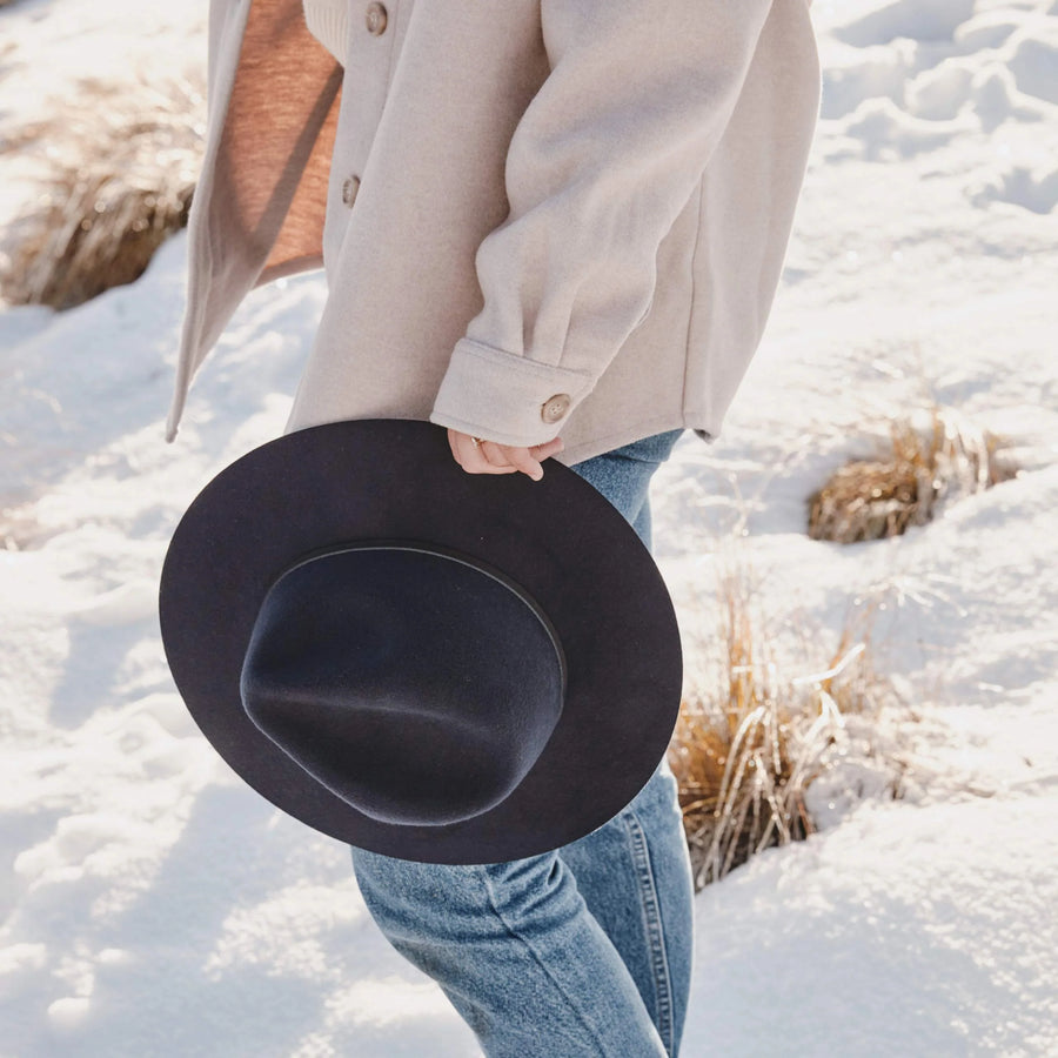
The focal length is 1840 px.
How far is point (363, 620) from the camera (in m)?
1.293
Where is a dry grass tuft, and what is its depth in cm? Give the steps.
Position in the image: (763, 737)
Edge pixels: (695, 888), (862, 615)
Apparent size = √((862 - 695)² + (888 - 615)²) = 320 px
Physical size ≈ 36.3 cm
Depth = focal length · physical size / apparent size = 1840 · 36.3 / 320 = 208.7 cm
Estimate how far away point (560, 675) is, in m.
1.354
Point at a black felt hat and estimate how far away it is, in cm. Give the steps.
Position in the image: (421, 642)
Edge pixels: (171, 547), (668, 737)
Apparent size = √((668 - 171)² + (737 - 547)²) = 532 px
Physical size ≈ 38.5 cm
Depth = focal length · physical size / apparent size = 1840 · 38.5 / 532 = 133.2 cm
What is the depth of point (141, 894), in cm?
208.7
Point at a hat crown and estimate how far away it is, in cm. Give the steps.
Position in the image: (404, 680)
Edge pixels: (254, 630), (553, 729)
Apparent size = √((553 - 254)² + (729 - 630)²) = 315 px
Physical size ≈ 22.2 cm
Depth = focal length · physical size / apparent size = 1840 · 22.2 / 315 = 129.7 cm
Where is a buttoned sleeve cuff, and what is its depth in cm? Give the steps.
Position in the image: (507, 395)
Edge pixels: (439, 390), (587, 395)
Apparent size = √((587 - 439)² + (395 - 390)²) = 148 px
Physical size ≈ 10.2 cm
Depth = focal length · physical size / apparent size = 1840 · 10.2 / 148 = 126.8 cm
